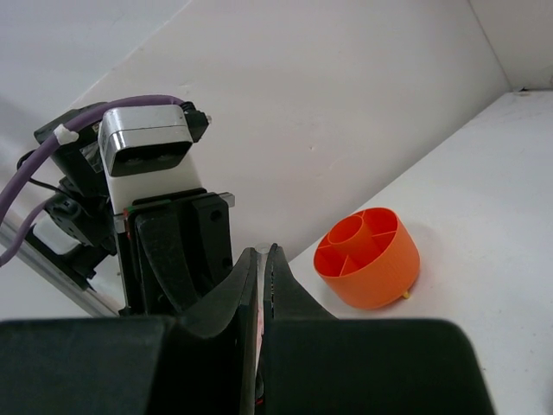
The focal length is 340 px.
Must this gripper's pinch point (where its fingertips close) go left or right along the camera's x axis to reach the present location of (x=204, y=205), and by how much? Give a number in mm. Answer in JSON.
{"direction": "left", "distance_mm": 41}

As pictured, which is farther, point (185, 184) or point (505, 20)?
point (505, 20)

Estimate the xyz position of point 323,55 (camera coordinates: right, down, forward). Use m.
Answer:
(0.096, -0.324, 0.715)

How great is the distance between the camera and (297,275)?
727 mm

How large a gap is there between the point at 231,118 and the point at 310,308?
0.689 m

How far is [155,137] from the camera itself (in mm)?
174

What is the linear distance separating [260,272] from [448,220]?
1.755 ft

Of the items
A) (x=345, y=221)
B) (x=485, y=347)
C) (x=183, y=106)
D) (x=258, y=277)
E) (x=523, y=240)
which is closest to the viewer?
(x=258, y=277)

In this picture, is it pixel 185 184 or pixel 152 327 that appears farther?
pixel 185 184

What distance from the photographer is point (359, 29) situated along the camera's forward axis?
711 mm

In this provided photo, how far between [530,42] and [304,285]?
0.658 metres

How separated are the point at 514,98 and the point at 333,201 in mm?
441

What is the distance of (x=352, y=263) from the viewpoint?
0.502m

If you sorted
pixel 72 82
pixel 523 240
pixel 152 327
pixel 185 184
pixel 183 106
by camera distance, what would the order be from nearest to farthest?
pixel 152 327
pixel 183 106
pixel 185 184
pixel 523 240
pixel 72 82

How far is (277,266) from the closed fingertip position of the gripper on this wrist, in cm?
3.5

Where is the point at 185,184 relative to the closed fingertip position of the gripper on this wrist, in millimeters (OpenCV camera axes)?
(-56, -36, 78)

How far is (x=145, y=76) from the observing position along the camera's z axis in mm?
679

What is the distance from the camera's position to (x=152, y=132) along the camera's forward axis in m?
0.174

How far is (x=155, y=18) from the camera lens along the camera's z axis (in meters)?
0.656

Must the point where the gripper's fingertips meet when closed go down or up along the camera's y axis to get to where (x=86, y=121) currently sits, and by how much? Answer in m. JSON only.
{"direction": "up", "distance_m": 0.076}

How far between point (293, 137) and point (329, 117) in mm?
92

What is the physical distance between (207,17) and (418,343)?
2.491ft

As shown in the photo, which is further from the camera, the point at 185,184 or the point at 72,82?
the point at 72,82

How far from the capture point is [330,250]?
550 mm

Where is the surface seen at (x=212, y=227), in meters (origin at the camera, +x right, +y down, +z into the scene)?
(-0.041, 0.012, 0.217)

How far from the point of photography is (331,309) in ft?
1.894

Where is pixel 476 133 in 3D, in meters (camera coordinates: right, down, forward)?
(0.416, -0.160, 0.710)
